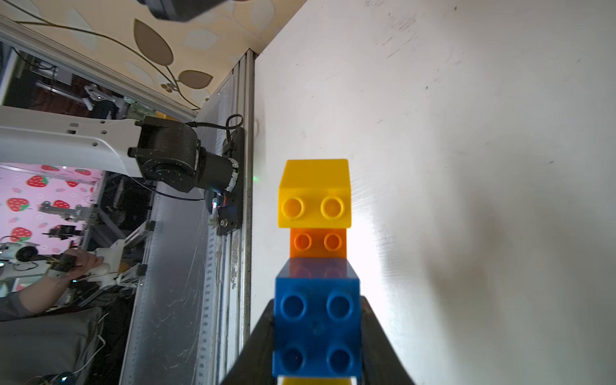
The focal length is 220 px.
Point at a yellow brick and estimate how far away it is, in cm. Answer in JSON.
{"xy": [315, 197], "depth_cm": 9.5}
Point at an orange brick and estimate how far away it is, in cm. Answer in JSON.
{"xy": [318, 243], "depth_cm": 10.4}
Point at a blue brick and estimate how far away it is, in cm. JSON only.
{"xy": [317, 309], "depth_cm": 7.8}
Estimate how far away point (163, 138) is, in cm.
31.8
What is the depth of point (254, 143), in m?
0.383
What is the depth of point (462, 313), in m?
0.152
